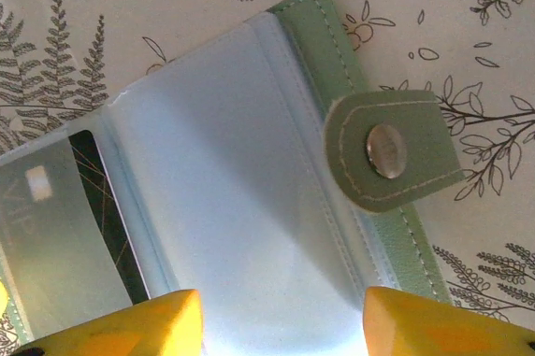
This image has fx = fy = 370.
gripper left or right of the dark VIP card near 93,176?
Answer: right
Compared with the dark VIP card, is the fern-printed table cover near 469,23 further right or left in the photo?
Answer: right
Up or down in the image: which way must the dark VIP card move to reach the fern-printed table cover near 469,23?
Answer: up
